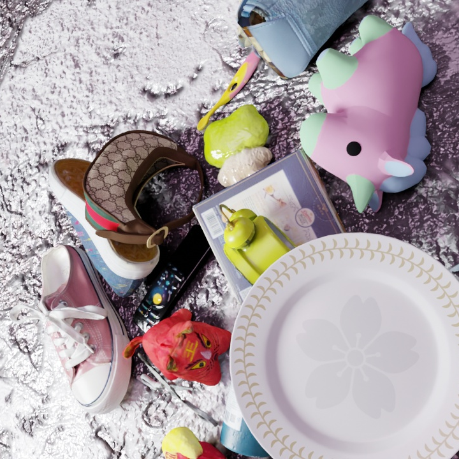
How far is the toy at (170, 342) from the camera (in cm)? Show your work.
Endpoints: (130, 340), (218, 383)
Real size: about 11.4 cm
Apparent size = sqrt((218 - 130)^2 + (383 - 340)^2) = 98 px
Focal length: about 580 px
Distance from the camera = focal length * real size / apparent size = 580 * 11.4 / 98 = 67.5 cm
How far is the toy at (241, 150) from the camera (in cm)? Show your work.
Endpoints: (206, 161), (269, 126)
Real size: about 9.0 cm
Apparent size = sqrt((269 - 206)^2 + (161 - 126)^2) = 72 px
Distance from the camera = focal length * real size / apparent size = 580 * 9.0 / 72 = 72.5 cm
